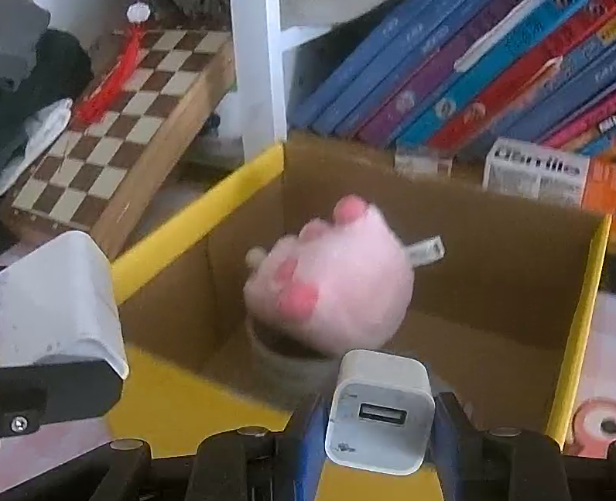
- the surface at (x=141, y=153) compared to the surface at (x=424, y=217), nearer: The surface at (x=424, y=217)
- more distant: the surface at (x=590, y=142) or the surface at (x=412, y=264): The surface at (x=590, y=142)
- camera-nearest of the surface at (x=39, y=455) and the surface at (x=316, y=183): The surface at (x=39, y=455)
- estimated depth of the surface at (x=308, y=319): 29.1 centimetres
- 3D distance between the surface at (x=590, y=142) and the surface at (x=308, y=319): 33.2 centimetres
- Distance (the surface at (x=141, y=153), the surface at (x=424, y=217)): 26.2 centimetres
